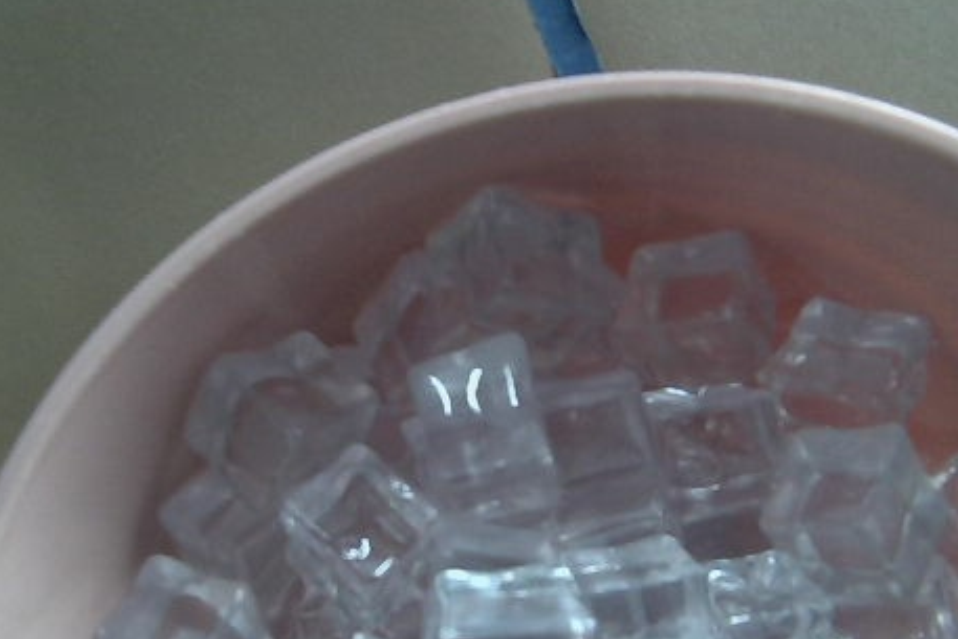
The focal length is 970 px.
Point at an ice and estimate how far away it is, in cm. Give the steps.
Pixel: (850, 367)
Endpoints: (776, 353), (925, 381)
Span in pixels = √((925 − 776)² + (381 − 353)²) = 152 px
Real span ≈ 2.7 cm
Depth = focal length × real span ÷ span in pixels = 970 × 2.7 ÷ 152 = 17.2 cm
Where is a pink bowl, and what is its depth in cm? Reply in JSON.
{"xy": [873, 206], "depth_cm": 14.7}
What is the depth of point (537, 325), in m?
0.17
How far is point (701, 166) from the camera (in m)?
0.15
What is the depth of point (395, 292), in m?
0.17
